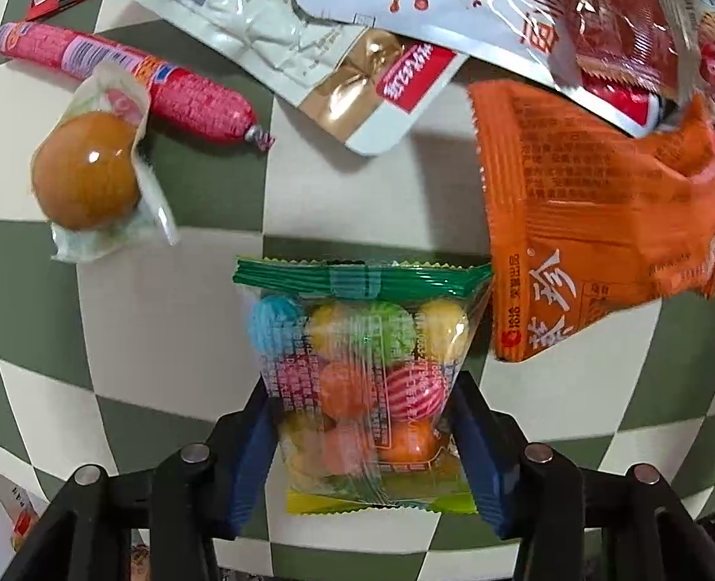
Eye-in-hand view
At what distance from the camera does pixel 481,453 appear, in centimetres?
Roughly 8.0 centimetres.
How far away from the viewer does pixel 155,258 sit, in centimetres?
Roughly 17.8 centimetres.
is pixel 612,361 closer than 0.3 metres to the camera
Yes.
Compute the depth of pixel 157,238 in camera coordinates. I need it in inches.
Roughly 6.9 inches.
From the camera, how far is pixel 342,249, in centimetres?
Roughly 17.2 centimetres.
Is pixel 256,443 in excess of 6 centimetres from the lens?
Yes.
